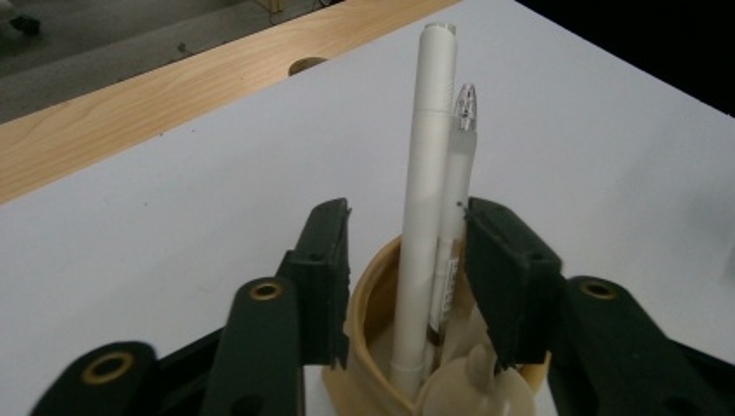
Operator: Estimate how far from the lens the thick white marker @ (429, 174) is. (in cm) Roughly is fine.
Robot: Approximately 10 cm.
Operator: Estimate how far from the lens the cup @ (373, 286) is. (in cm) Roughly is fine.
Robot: Approximately 13 cm.
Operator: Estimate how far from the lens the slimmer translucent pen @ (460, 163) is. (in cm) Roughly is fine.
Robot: Approximately 11 cm.
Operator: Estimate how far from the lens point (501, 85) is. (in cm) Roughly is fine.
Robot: Approximately 33 cm.
